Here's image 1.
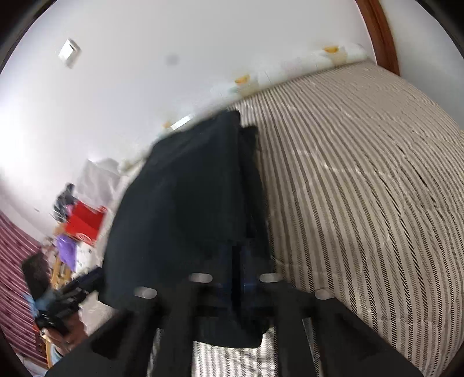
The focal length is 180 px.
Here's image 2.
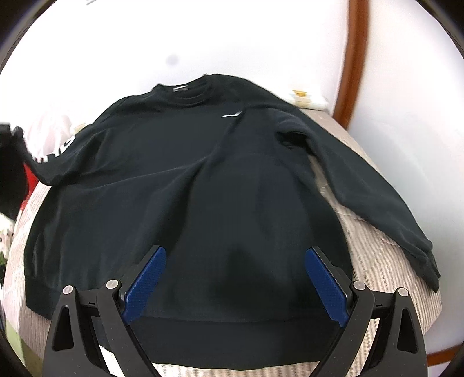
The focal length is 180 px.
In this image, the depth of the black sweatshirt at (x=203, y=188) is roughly 0.22 m.
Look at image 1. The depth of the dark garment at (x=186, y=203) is 0.16 m.
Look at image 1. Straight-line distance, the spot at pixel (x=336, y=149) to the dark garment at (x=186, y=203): 0.18 m.
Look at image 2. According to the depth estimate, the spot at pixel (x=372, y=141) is 0.43 m from the camera.
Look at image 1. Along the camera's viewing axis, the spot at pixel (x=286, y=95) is 0.32 m out.
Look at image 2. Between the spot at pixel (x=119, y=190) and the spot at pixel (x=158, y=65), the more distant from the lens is the spot at pixel (x=158, y=65).
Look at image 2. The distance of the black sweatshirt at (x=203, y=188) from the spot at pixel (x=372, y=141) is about 0.55 m.
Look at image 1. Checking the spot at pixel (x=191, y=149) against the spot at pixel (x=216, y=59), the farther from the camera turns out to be the spot at pixel (x=216, y=59).
